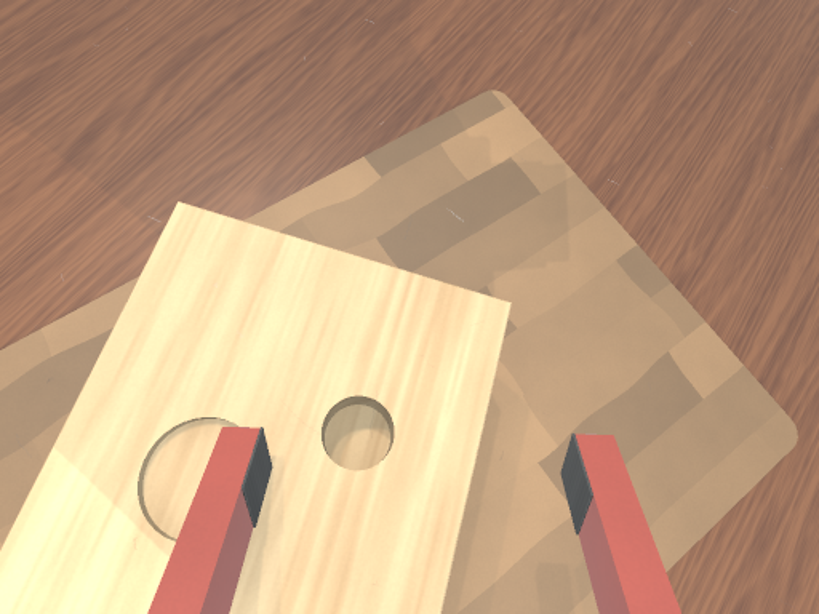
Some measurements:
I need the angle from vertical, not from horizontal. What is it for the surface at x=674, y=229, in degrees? 90
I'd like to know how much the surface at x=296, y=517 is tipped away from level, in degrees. 0
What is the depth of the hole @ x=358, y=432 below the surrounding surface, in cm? 1.8
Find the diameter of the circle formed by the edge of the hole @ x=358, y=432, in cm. 2.1
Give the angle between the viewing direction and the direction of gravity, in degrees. 20
